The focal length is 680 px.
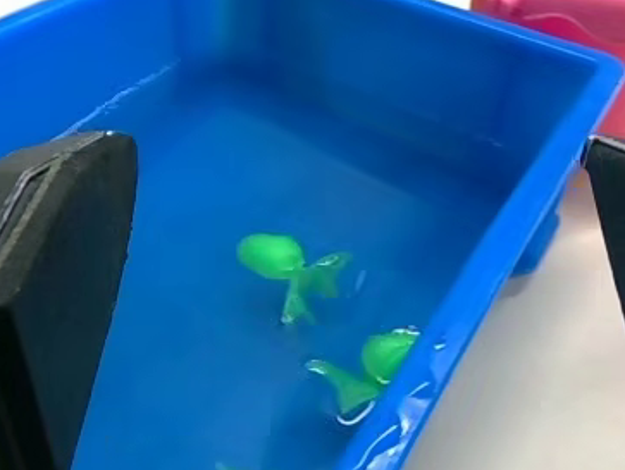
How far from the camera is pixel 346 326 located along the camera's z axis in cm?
22.7

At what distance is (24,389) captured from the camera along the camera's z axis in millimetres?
63

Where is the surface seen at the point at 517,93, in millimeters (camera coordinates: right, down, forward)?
(83, -58, 270)

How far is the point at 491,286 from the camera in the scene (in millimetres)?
168

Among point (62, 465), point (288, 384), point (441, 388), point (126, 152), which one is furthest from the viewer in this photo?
point (288, 384)

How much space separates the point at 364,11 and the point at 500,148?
0.084 meters

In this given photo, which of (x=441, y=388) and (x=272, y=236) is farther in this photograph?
(x=272, y=236)

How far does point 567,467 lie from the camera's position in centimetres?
20.8

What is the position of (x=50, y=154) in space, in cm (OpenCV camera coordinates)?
(-3.0, -0.9, 7.6)

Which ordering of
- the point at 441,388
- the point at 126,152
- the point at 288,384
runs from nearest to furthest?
the point at 126,152
the point at 441,388
the point at 288,384

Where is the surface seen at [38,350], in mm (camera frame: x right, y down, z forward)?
(-26, 11, 64)

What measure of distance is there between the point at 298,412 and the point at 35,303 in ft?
0.493

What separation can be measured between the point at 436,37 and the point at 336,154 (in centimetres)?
6.8

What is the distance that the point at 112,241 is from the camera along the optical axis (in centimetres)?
8.7

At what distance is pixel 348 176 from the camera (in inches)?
11.49

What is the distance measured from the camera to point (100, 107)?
288 millimetres

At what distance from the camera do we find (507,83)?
10.65 inches

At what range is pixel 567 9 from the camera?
26.3 cm

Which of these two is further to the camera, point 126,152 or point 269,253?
point 269,253

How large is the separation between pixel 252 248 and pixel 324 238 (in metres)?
0.030

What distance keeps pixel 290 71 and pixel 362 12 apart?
5.2 cm

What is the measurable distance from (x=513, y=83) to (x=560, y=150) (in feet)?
0.225

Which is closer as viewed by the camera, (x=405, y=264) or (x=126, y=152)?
(x=126, y=152)
